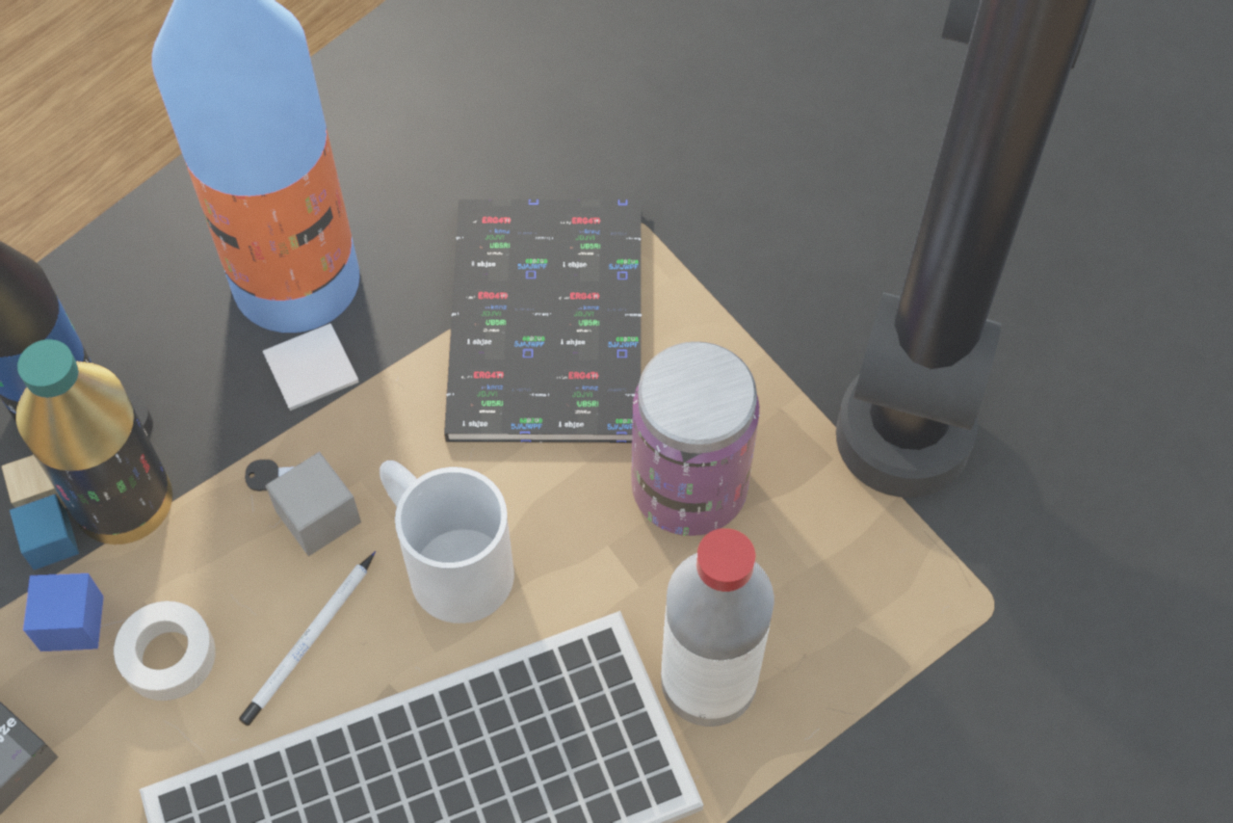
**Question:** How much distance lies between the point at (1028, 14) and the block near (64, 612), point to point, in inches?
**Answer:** 25.4 inches.

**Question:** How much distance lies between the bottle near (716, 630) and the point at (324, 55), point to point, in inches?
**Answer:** 23.7 inches.

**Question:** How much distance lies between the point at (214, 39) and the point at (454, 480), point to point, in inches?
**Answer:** 11.3 inches.

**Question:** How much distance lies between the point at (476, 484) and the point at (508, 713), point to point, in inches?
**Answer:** 5.4 inches.

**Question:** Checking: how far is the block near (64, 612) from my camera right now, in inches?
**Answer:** 39.9 inches.

